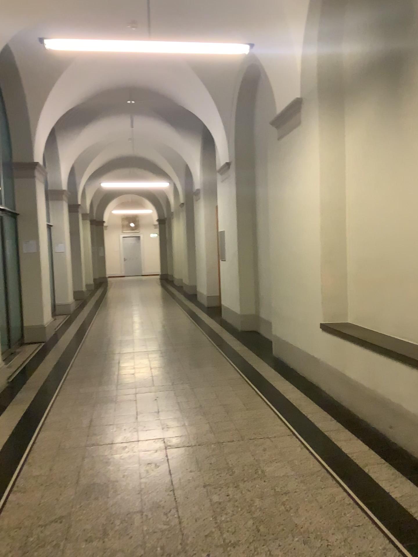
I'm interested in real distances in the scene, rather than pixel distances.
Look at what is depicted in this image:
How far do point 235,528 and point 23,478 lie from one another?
1483mm

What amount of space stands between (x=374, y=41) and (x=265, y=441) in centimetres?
344

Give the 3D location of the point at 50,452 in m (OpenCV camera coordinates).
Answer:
(-1.16, 1.33, 3.41)

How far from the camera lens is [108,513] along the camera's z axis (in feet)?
8.59

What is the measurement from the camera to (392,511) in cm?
255

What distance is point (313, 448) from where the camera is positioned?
335 cm

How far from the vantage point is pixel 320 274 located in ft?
15.7

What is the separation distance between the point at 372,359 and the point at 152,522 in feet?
7.09

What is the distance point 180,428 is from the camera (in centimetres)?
379

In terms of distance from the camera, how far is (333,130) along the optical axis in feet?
15.0

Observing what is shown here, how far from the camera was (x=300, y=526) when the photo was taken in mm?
2447

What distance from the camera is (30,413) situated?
165 inches

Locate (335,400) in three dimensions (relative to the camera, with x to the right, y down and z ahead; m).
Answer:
(1.18, 1.19, 4.29)

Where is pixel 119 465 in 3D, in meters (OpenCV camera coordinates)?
(-0.61, 1.33, 3.18)

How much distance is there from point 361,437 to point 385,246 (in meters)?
1.57

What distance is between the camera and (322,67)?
4.52 metres

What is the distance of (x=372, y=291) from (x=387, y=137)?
1337mm

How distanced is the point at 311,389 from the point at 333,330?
2.38 feet
